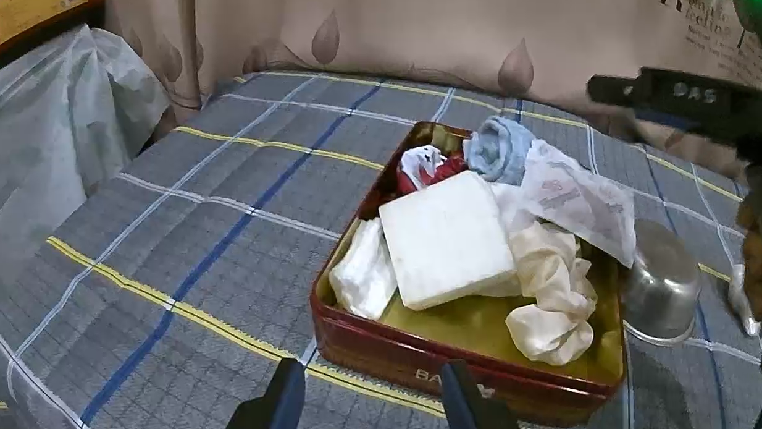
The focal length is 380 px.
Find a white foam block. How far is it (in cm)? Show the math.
Position in the image: (447, 240)
Opposite edges: (391, 257), (500, 222)
Size in the image = sqrt((500 - 391)^2 + (257 - 222)^2) = 114 px
Actual size ≈ 6.9 cm
Distance from the camera = focal length * actual size / size in the image = 380 * 6.9 / 114 = 23.0 cm
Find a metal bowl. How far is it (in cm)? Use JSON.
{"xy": [660, 283], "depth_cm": 22.4}
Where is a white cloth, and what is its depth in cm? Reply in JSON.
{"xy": [364, 274], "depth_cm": 22.8}
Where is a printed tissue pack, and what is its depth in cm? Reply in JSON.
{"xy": [577, 203], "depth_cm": 22.6}
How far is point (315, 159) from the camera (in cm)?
37.0
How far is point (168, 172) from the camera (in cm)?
35.2
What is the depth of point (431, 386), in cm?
19.9
